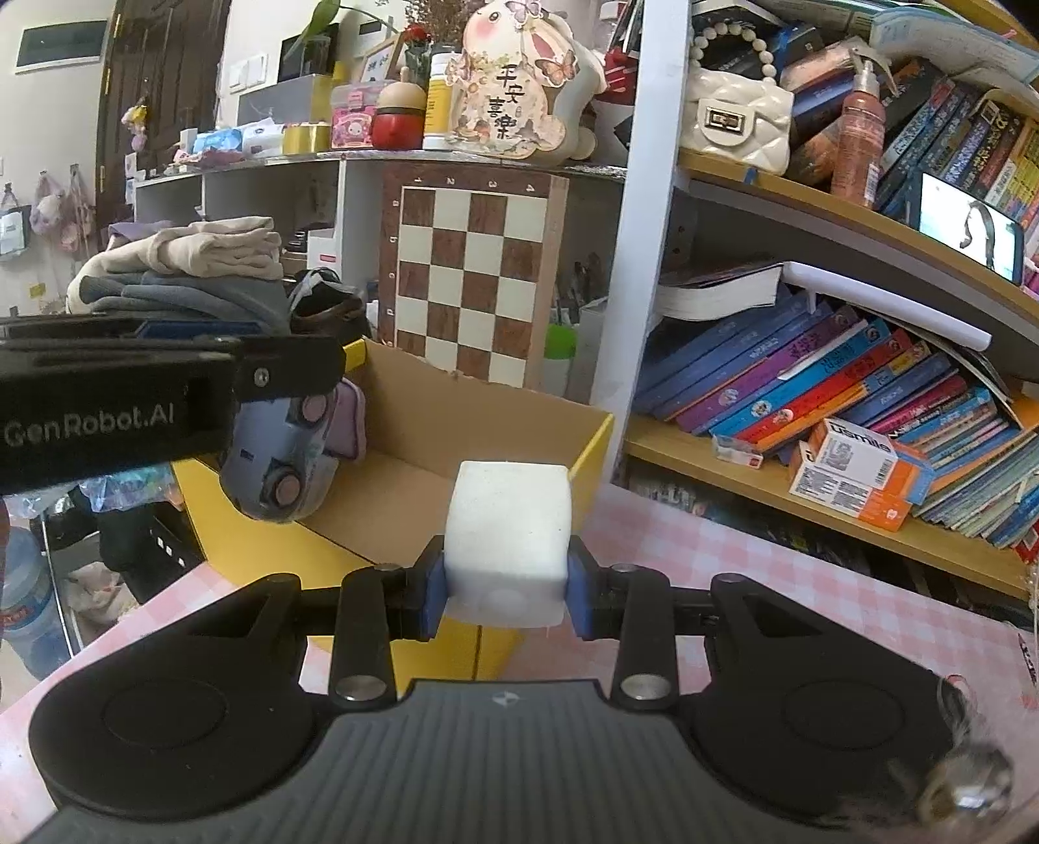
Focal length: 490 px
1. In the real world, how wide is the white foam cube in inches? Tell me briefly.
I'd put it at 1.3 inches.
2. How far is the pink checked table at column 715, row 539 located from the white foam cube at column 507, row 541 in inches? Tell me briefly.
Around 14.4 inches, point to point.
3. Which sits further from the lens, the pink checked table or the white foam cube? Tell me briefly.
The farther one is the pink checked table.
